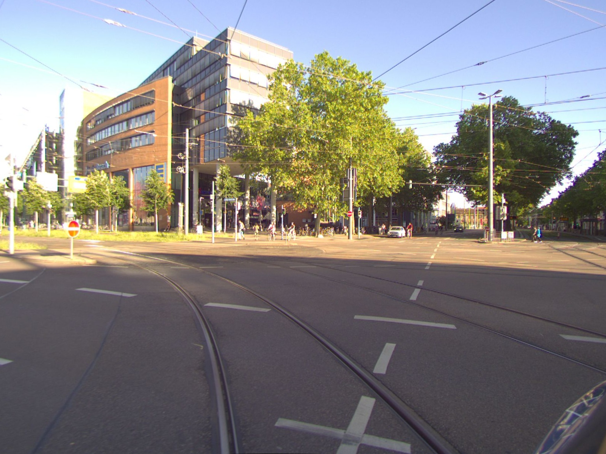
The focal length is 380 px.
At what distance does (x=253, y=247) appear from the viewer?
21781 mm

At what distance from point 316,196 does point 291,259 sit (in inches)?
1110

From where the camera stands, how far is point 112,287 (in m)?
7.68

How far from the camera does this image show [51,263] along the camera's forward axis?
10.9 meters

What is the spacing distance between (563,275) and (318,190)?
33.6 m

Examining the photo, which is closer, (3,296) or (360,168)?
(3,296)

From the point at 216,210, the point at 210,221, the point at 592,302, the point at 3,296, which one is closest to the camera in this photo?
the point at 3,296

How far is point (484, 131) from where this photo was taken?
53.2 m

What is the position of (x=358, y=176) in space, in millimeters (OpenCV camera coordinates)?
(6674, -5966, 46801)

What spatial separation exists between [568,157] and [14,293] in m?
70.3

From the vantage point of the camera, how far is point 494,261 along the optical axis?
52.0ft

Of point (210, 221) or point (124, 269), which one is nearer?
point (124, 269)

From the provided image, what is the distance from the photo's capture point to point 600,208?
6246 centimetres

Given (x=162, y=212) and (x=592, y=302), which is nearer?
(x=592, y=302)

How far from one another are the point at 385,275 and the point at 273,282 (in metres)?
3.69

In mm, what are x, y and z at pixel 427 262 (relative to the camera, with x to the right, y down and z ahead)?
(4861, 1341, 15209)

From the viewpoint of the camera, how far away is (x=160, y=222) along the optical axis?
2257 inches

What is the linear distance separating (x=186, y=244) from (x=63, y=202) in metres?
53.7

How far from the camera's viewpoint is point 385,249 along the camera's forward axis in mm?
22083

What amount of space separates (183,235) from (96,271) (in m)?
21.5

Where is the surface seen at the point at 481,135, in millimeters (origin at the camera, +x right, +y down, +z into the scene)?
(24469, -12168, 53662)

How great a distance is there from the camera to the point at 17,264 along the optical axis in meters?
10.7

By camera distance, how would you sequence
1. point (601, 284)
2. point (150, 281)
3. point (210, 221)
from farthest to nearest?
1. point (210, 221)
2. point (601, 284)
3. point (150, 281)
